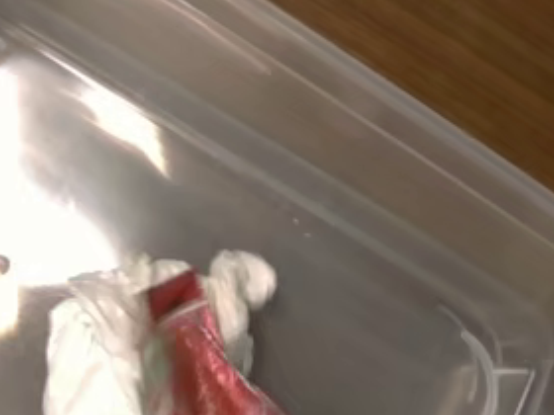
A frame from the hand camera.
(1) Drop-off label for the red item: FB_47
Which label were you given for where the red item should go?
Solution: FB_47
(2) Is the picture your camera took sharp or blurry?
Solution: It is somewhat blurry, with bright glare on the left side.
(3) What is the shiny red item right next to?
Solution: A crumpled white item
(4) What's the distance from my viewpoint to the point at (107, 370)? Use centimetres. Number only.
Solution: 21.4
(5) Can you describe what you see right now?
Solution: I see a clear plastic container on a brown wood-like surface, with a crumpled white item and a shiny red item inside it.
